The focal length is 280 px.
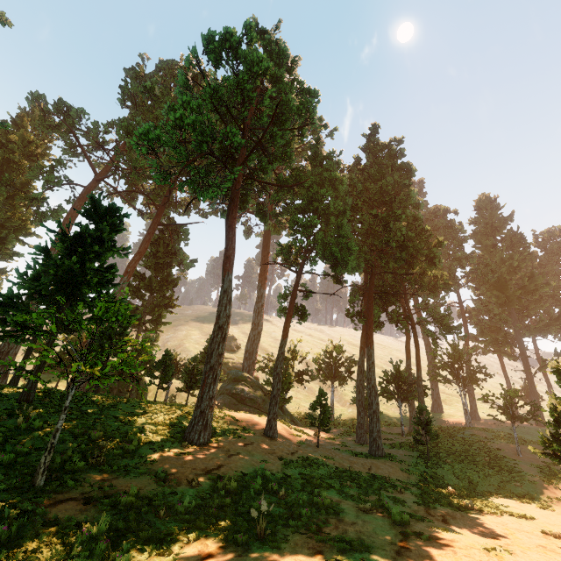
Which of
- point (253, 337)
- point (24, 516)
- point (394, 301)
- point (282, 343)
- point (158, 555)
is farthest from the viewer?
point (253, 337)

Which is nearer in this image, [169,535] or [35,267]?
[169,535]

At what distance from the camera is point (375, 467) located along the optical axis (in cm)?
1705

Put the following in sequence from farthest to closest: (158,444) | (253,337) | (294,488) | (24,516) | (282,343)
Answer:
1. (253,337)
2. (282,343)
3. (158,444)
4. (294,488)
5. (24,516)

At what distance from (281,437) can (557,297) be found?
44.0 m

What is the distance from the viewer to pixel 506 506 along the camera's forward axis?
13844 mm

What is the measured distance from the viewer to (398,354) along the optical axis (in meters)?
75.0

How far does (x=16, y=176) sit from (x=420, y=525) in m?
55.9

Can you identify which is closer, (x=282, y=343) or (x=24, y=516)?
(x=24, y=516)

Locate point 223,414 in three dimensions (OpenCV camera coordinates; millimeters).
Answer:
(-3760, 8891, 18656)

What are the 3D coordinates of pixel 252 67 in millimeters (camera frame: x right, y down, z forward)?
(-1793, -13806, 18219)

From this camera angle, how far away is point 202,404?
1392 centimetres

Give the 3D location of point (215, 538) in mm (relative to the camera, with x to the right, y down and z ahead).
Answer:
(-1527, 6036, 6559)

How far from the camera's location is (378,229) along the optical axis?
89.2 feet

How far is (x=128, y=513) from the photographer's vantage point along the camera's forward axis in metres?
7.08

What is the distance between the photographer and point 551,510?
46.5 ft

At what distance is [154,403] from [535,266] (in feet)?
176

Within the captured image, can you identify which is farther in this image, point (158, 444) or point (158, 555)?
point (158, 444)

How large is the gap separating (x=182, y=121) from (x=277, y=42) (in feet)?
70.2

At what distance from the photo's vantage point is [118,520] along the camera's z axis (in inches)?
271

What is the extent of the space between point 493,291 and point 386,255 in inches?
792

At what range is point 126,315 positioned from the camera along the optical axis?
9680 mm

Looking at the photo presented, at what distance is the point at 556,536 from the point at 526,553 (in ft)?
16.8
